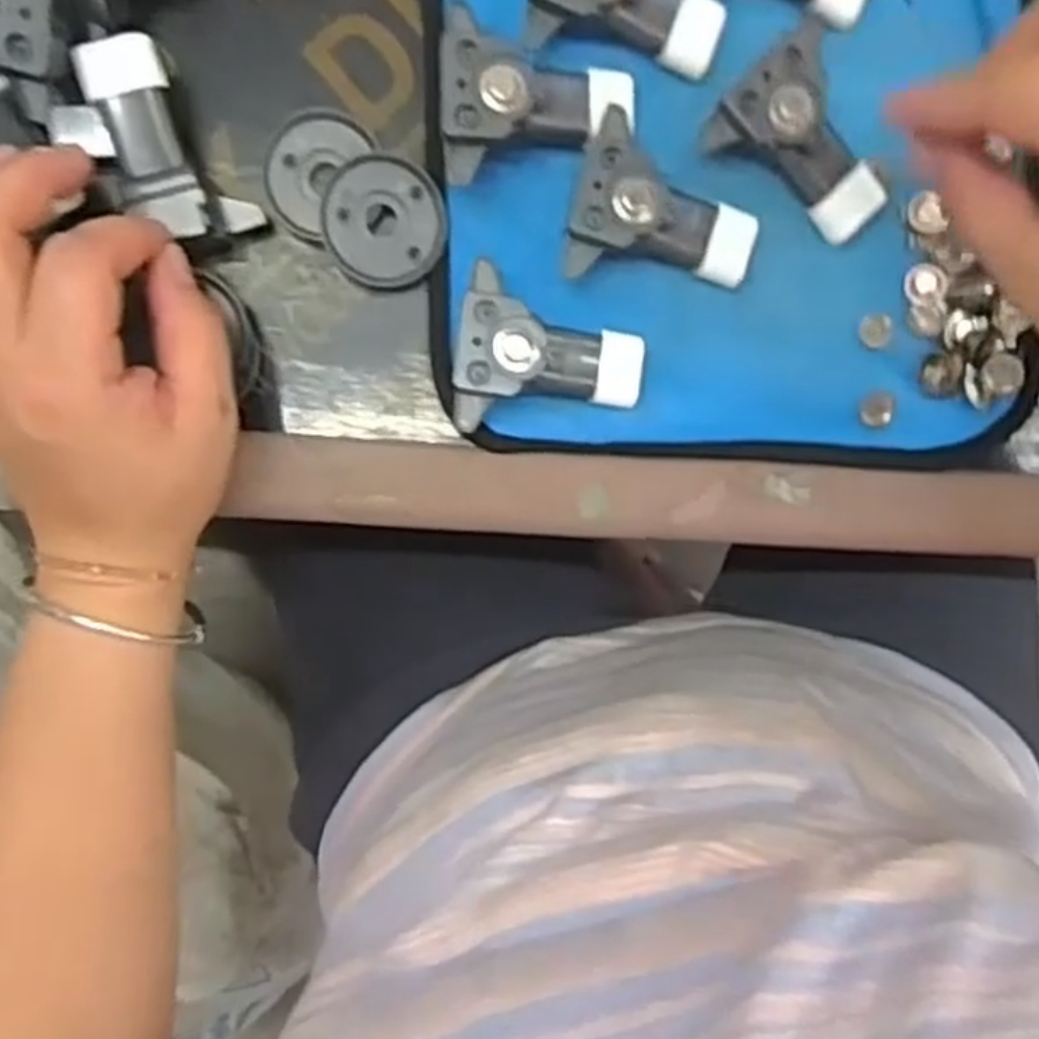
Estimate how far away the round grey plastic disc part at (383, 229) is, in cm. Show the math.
Edge pixels: (383, 152), (383, 291)
Real span ≈ 4.9 cm
Span in the image = 291 - 152 = 139 px
Focal length ≈ 1010 px
Distance = focal length × real span / span in the image = 1010 × 4.9 / 139 = 35.6 cm
